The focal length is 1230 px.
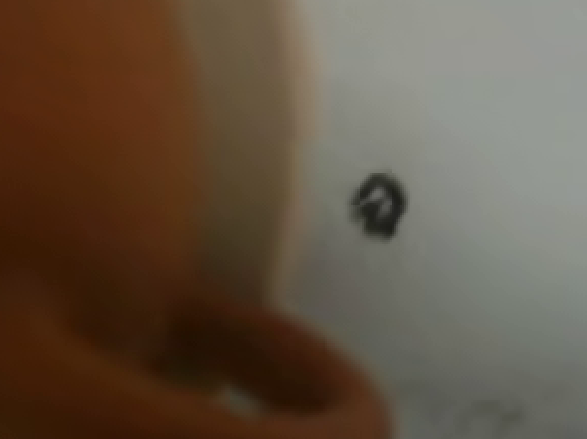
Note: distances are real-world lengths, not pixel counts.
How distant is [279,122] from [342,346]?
28 millimetres

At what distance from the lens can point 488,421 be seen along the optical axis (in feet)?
0.489

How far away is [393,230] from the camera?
14.9 cm

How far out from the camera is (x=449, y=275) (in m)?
0.148

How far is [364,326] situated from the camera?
0.151m

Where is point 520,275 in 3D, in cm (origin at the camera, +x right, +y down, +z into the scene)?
(2.7, 0.7, 14.7)

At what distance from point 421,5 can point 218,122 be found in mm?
28

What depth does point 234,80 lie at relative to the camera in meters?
0.151

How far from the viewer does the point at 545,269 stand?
0.478 feet

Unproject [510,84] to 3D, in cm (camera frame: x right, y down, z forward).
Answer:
(2.5, -1.6, 14.4)

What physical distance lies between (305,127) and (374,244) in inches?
0.65

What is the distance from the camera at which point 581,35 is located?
142 millimetres

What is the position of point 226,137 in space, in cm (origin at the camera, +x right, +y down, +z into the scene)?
(-0.8, -1.0, 15.1)

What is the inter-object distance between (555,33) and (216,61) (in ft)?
0.132

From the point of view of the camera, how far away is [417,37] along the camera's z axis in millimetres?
146

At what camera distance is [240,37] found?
150 millimetres
